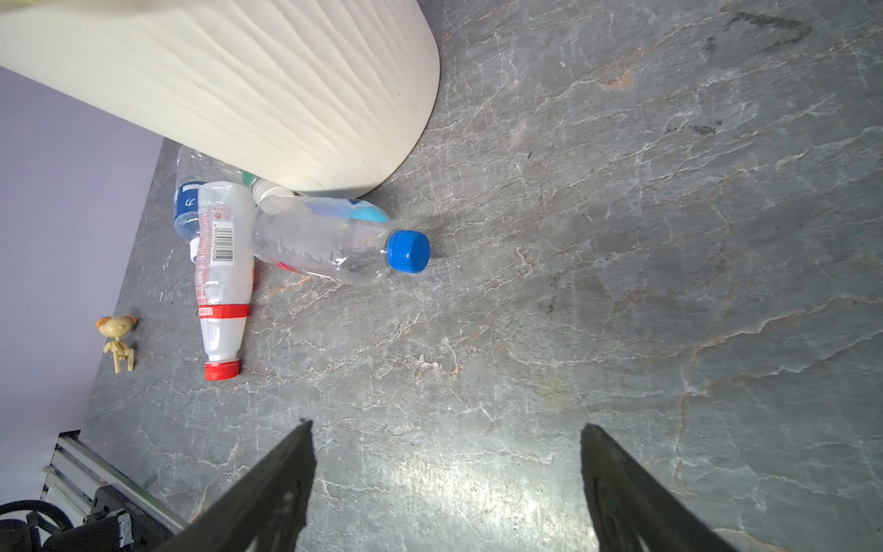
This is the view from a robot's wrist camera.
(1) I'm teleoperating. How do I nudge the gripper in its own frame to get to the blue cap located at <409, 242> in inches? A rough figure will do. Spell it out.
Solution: Left one inch, then up zero inches, then forward six inches.
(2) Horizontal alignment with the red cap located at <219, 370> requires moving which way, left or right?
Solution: Left.
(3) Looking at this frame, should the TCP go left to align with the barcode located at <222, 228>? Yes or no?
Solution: Yes.
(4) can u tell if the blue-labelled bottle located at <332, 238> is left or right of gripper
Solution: Left.
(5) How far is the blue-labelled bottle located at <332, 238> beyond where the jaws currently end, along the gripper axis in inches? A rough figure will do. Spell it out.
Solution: Six inches.
